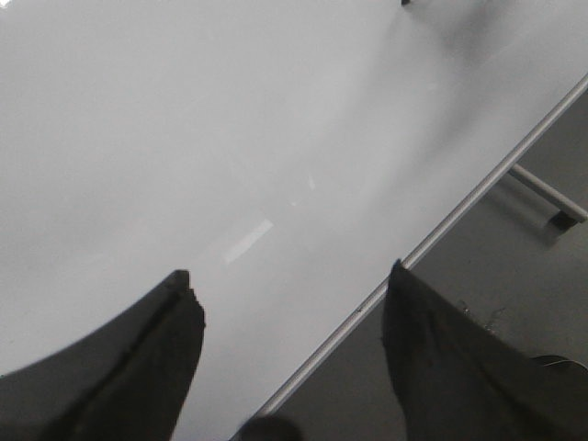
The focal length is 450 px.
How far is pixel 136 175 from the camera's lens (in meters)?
0.29

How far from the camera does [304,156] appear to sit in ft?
1.19

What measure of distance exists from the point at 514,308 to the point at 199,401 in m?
0.94

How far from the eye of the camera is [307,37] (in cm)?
33.0

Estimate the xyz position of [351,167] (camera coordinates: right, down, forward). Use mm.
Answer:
(49, -28, 392)

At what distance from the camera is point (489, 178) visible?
49.6 centimetres

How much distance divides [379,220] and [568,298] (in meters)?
0.90

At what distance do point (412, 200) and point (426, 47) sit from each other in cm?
14.3

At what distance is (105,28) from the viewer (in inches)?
10.19

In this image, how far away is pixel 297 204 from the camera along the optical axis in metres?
0.37

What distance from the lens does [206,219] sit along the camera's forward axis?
332mm

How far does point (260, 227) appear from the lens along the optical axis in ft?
1.18

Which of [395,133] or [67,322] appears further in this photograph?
[395,133]

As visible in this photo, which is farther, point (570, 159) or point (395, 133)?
point (570, 159)

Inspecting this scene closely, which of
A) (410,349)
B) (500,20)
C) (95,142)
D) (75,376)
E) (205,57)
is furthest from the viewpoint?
(500,20)

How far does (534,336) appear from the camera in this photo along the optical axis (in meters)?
1.05

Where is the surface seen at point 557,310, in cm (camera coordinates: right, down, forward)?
(62.1, 26.2, 107.5)

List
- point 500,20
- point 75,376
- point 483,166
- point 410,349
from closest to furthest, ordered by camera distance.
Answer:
point 75,376, point 410,349, point 500,20, point 483,166

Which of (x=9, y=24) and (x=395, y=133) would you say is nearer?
(x=9, y=24)

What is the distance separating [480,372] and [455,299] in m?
1.12

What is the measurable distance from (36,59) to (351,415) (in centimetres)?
98.8

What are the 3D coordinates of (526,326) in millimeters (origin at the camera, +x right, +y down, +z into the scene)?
(545, 297, 1066)

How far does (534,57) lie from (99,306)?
470 millimetres
